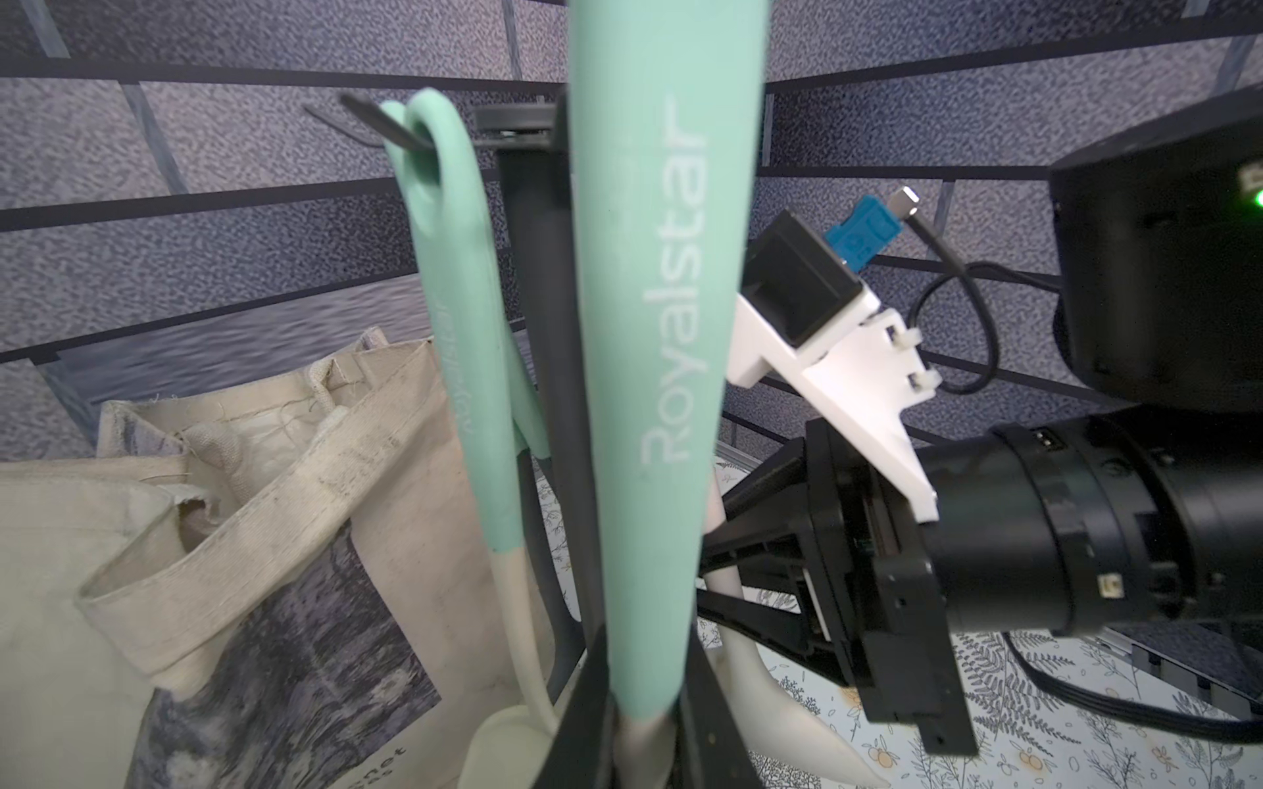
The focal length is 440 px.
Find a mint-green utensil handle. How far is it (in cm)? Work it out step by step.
Position in the image: (441, 179)
Opposite edges: (417, 94), (520, 509)
Size in the image = sqrt((520 - 417)^2 + (509 - 94)^2) = 428 px
Actual size: about 10.3 cm
Depth = focal length * actual size / size in the image = 440 * 10.3 / 428 = 10.6 cm
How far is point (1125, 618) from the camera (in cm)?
11.2
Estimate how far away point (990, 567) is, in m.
0.121
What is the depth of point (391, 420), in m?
0.236
